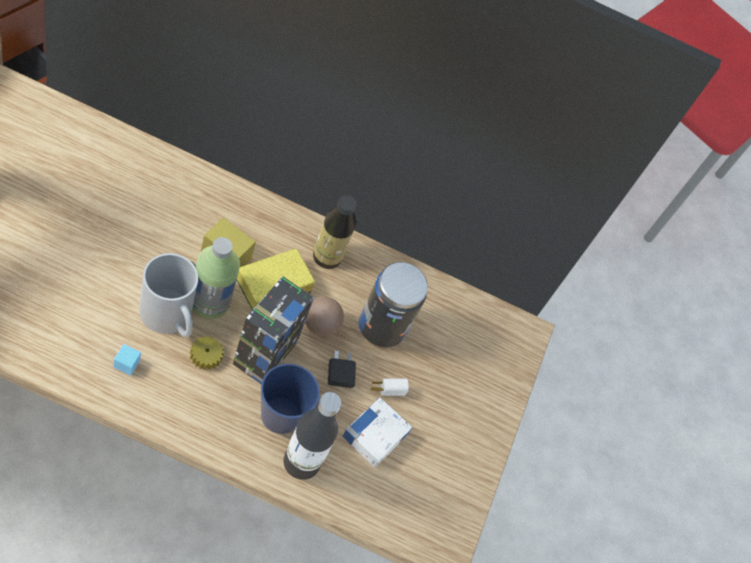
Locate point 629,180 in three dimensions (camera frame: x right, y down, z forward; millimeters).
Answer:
(437, -175, 1998)

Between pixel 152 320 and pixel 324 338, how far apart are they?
288 millimetres

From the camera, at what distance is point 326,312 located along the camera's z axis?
6.222 feet

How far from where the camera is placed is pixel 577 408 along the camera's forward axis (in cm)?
301.4

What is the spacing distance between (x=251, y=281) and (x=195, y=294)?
3.95 inches

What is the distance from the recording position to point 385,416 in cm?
186.7

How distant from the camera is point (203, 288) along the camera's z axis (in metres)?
1.840

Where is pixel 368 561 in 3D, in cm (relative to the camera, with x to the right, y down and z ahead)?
(-1.7, 64.8, 267.9)

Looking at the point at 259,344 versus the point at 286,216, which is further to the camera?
the point at 286,216

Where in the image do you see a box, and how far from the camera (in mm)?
(377, 432), 1850 mm

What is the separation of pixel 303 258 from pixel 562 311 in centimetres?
131.0

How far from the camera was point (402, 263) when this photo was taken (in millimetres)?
1875

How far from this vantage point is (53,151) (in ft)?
6.588

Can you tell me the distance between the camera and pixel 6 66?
2752 mm

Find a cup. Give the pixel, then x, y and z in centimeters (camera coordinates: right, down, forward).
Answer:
(287,396), at (-14.2, 18.6, 186.6)

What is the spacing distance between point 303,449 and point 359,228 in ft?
2.535

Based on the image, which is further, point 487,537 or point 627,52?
point 487,537

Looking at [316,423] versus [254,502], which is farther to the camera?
[254,502]

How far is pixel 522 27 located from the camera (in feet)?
5.981
